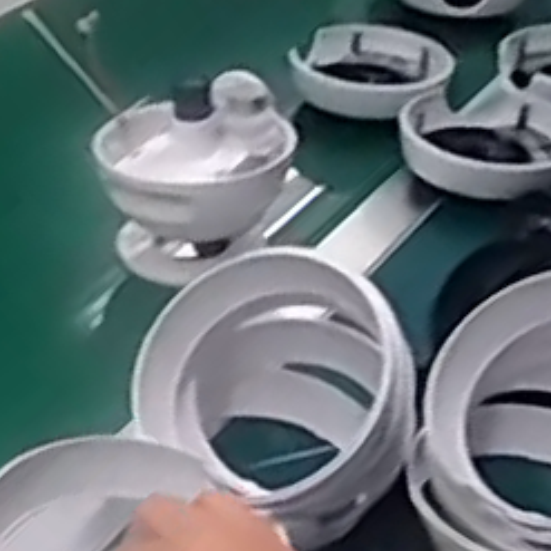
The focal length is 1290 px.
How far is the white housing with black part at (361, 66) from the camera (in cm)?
97.5
